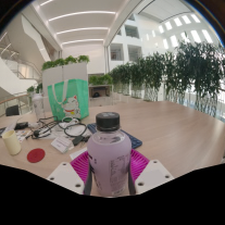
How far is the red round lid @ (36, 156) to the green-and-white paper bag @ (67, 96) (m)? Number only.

0.40

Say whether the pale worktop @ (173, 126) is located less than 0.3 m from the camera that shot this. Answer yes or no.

no

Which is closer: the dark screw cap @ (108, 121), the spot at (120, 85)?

dark screw cap @ (108, 121)

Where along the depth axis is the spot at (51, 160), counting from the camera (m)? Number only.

0.23

